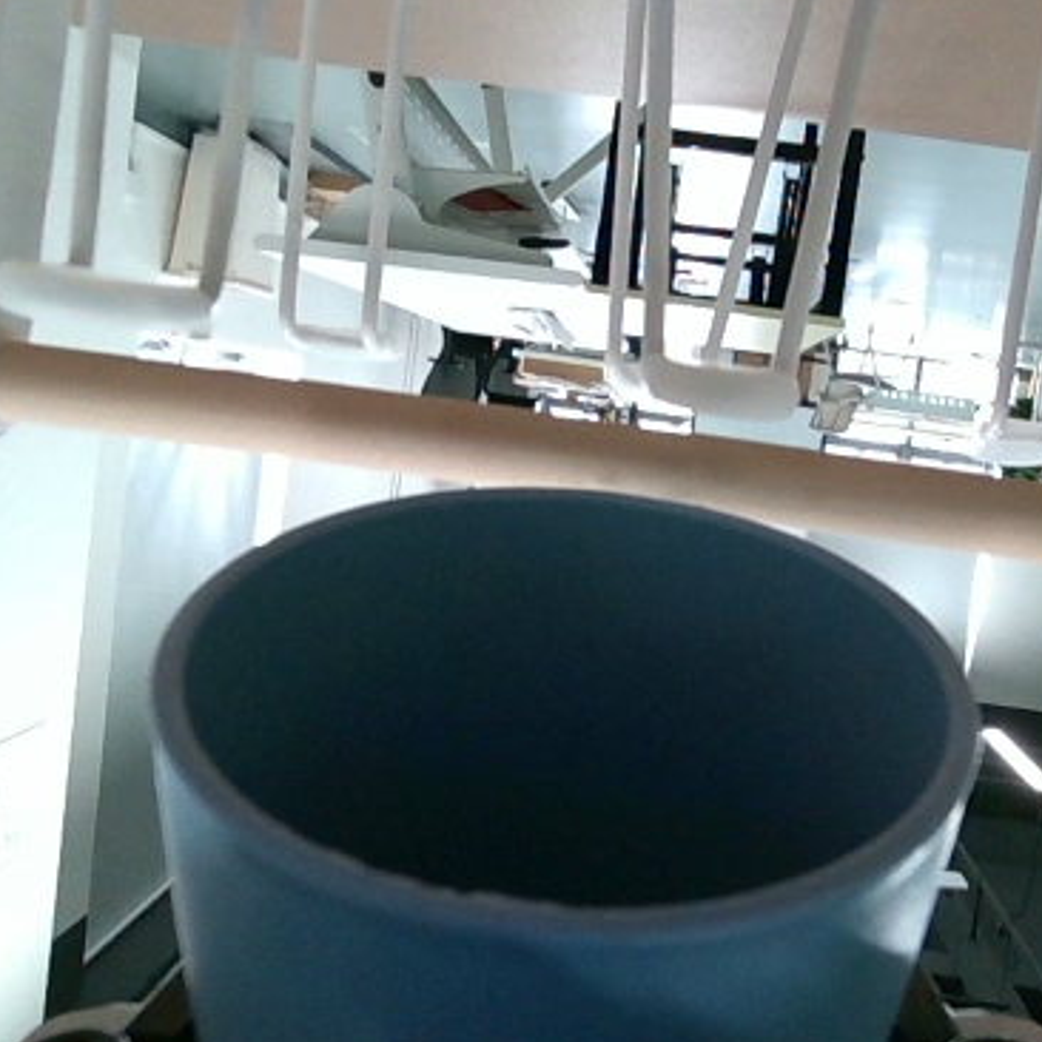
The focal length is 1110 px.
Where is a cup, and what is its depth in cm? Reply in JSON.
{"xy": [559, 795], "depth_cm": 13.9}
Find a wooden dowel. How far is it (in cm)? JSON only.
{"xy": [471, 445], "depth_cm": 18.0}
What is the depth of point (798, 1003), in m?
0.08
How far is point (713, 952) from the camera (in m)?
0.07
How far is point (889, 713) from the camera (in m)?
0.11
